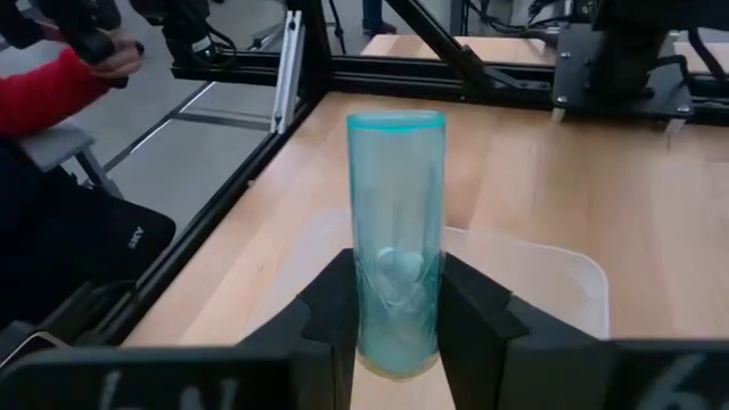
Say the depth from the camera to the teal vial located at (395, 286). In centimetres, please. 8.9 centimetres
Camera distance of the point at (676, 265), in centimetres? 26.9 centimetres
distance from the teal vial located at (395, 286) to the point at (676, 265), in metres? 0.287 metres
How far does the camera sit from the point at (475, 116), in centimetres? 43.2 centimetres
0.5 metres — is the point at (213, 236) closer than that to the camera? yes
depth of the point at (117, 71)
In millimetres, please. 471 millimetres
